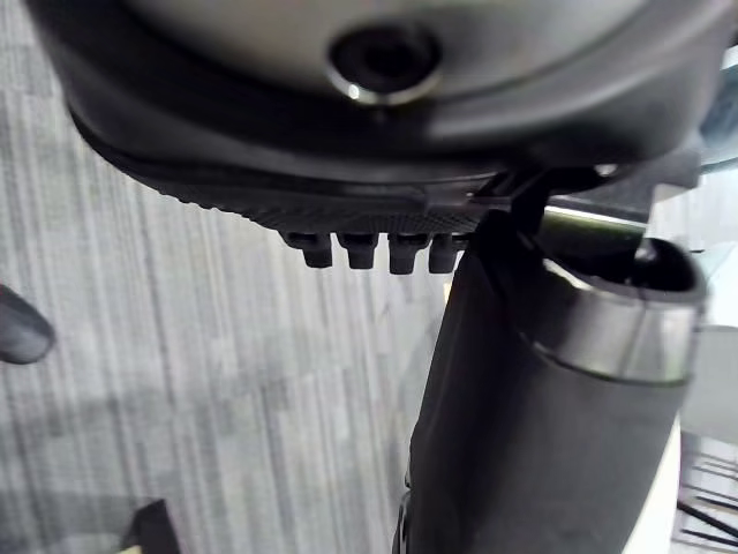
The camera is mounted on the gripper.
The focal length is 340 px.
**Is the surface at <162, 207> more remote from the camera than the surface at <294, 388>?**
No

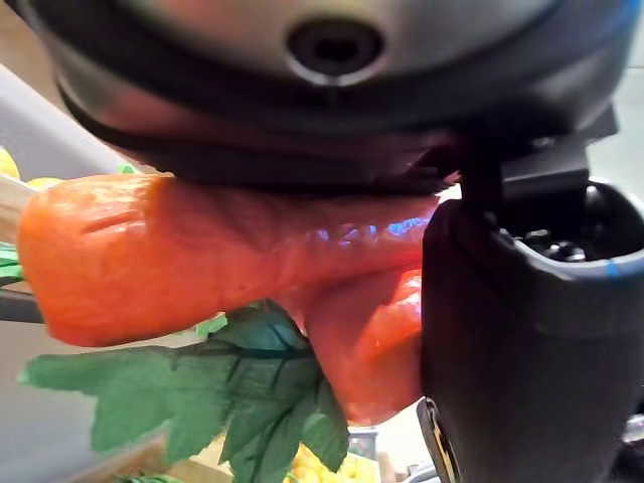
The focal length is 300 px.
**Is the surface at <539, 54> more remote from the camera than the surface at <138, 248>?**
No

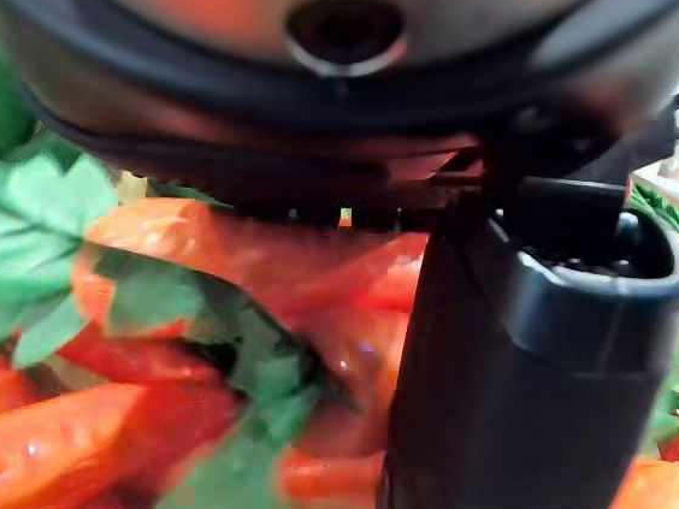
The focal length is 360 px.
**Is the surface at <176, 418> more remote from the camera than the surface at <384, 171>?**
Yes

